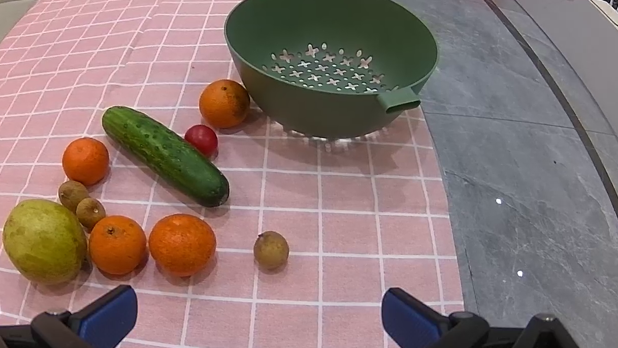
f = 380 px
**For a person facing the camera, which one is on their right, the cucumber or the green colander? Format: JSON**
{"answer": "the cucumber"}

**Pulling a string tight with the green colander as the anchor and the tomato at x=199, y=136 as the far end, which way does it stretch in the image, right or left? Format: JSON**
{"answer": "left"}

